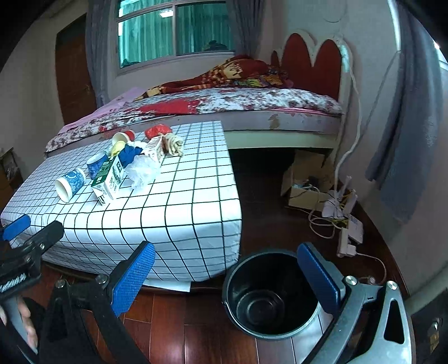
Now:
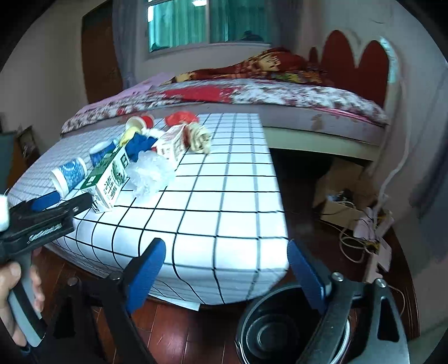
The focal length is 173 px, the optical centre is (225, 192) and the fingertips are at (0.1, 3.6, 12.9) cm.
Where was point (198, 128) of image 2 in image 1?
[173, 137]
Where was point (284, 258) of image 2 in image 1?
[238, 211]
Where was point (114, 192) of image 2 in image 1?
[115, 189]
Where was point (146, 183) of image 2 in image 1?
[141, 177]
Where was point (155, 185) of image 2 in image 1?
[147, 179]
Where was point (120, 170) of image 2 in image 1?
[117, 173]
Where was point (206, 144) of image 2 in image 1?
[180, 149]
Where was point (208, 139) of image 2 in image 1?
[181, 145]
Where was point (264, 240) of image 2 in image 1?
[223, 201]
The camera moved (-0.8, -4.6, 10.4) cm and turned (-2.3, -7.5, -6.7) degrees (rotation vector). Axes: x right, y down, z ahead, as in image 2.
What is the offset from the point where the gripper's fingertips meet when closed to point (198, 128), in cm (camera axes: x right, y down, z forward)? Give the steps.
In image 1: (173, 137)
Lens distortion: small
With the camera's turn undone = (173, 137) rotated by (2.3, 7.5, 6.7) degrees = (203, 127)
Parallax in x = 203 - 198 = 5 px, too small to triangulate
Depth ≈ 31.7 cm
Right of the camera ≈ -5.2 cm
Down from the camera ≈ -12.5 cm
Offset = (right, down, depth) - fingertips = (-5.2, -12.5, 31.7) - (0.1, 3.6, 12.9) = (-5.3, -16.1, 18.8) cm
Would closing now pinch that exact spot? no
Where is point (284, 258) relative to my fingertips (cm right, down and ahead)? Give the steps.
In image 1: (238, 211)
Lens distortion: too large to triangulate
Depth ≈ 16.2 cm
Right of the camera ≈ 6.0 cm
Down from the camera ≈ 6.7 cm
Offset = (right, down, depth) - fingertips = (6.0, 6.7, 16.2) - (0.1, 3.6, 12.9) = (5.9, 3.1, 3.3) cm
Would closing now pinch that exact spot? no
